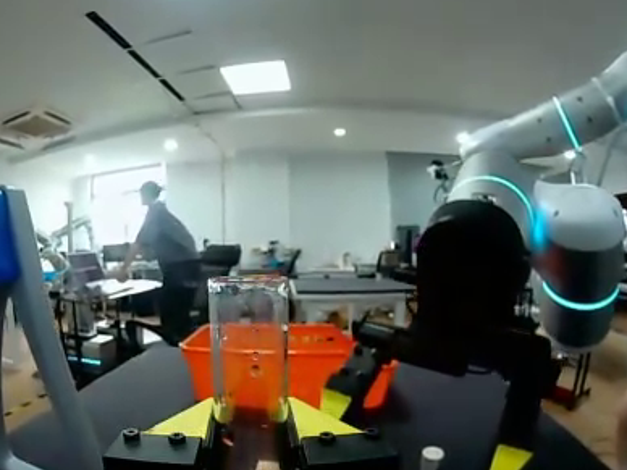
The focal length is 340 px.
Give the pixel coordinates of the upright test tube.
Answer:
[251, 356]

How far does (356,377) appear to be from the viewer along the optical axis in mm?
194

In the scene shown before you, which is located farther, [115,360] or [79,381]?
[115,360]

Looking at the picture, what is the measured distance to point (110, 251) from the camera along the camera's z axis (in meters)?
5.104

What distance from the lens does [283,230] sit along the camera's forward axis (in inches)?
203.64

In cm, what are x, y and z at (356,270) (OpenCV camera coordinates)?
(49.6, 40.0, 391.9)

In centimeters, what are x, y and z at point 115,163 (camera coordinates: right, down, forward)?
(-314.2, -124.8, 484.0)

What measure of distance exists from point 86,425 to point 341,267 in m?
3.690

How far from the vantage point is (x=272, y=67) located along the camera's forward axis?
2.885 metres

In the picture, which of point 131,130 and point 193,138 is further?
point 193,138

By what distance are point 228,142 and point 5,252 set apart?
15.915 ft

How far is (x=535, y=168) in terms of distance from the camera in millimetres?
5269

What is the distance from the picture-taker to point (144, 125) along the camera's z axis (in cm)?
374.4

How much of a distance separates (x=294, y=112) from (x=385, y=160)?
207.9cm

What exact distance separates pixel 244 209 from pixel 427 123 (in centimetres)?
292.4

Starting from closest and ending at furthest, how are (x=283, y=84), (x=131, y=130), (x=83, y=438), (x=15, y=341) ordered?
(x=83, y=438), (x=15, y=341), (x=283, y=84), (x=131, y=130)

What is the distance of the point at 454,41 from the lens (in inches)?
93.98

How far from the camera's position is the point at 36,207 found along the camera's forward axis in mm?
4122
